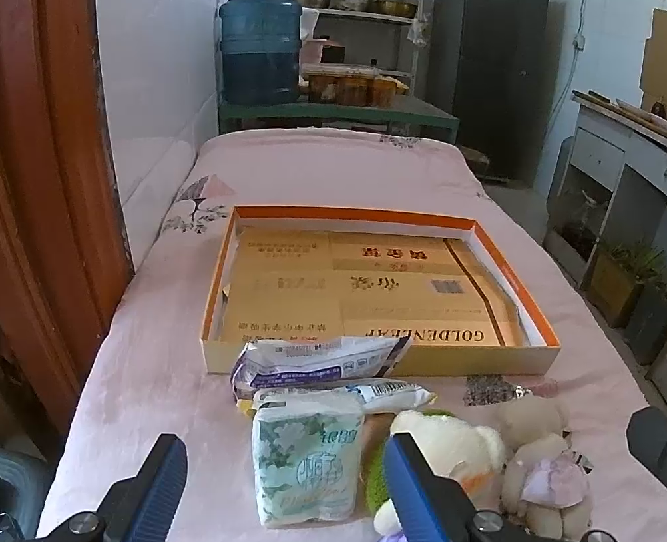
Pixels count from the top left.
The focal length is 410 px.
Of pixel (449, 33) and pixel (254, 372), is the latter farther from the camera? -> no
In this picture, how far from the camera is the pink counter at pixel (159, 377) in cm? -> 28.5 centimetres
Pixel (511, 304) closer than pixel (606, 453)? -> no
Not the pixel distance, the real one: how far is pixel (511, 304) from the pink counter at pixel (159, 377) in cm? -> 34.1 centimetres
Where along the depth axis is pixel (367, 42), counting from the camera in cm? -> 229.3 centimetres
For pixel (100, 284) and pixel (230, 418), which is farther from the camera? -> pixel (100, 284)
